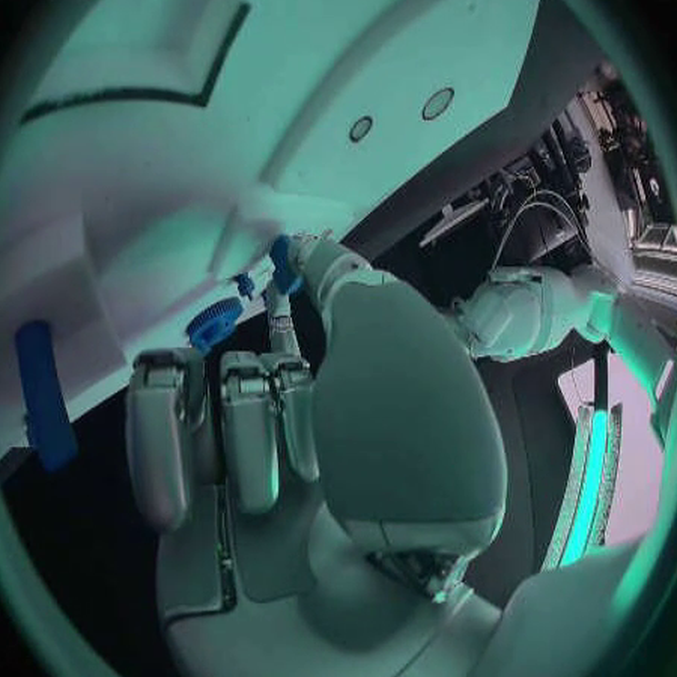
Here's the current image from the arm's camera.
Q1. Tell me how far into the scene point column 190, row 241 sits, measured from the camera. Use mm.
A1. 76 mm

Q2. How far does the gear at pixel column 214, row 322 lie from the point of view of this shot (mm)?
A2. 162 mm

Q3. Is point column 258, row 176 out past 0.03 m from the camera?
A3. yes

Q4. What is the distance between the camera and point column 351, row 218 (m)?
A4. 0.180 m

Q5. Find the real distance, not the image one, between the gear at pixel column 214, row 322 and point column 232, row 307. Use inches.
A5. 0.8 in

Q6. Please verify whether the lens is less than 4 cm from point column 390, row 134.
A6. no

